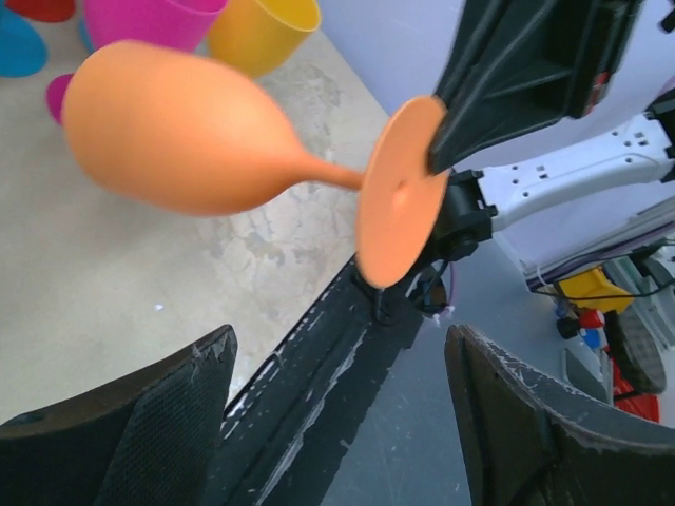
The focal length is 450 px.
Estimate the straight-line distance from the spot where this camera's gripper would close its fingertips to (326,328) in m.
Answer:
0.333

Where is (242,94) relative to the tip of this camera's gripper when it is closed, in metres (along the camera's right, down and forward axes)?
(-0.044, -0.093, 0.046)

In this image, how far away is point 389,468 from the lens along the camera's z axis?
44.4 cm

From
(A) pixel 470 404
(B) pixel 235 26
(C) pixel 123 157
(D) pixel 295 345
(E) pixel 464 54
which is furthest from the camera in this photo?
(D) pixel 295 345

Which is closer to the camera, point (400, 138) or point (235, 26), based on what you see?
point (400, 138)

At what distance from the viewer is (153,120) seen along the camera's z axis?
0.635 feet

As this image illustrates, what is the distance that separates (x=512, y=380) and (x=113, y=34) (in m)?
0.345

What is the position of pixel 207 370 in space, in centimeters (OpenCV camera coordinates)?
(-3.4, 3.1, 12.1)

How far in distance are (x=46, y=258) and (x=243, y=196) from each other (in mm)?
219

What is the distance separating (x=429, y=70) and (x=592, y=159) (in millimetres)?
363

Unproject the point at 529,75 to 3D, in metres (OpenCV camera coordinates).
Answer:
(0.083, -0.076, 0.188)

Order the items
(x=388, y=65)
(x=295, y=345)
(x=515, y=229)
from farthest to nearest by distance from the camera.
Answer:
(x=515, y=229) → (x=388, y=65) → (x=295, y=345)

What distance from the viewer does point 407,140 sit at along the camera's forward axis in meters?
0.162

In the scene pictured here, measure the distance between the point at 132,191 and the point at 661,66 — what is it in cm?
68.8

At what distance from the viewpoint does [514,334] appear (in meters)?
0.713

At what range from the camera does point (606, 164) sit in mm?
453

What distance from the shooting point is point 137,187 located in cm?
21.3

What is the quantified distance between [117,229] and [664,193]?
0.757 m

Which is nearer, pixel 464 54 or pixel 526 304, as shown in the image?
pixel 464 54

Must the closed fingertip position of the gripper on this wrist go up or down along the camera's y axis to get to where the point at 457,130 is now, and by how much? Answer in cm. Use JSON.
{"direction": "up", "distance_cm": 7.6}

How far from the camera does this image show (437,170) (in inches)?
7.24

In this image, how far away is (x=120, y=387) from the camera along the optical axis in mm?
96

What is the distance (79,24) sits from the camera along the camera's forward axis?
0.444m

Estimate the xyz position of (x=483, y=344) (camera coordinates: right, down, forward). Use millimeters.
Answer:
(40, 25, 121)

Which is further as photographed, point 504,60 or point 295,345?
point 295,345

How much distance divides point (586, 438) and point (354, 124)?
0.663 m

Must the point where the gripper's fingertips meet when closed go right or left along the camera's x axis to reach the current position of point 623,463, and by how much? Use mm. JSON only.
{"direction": "right", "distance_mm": 30}
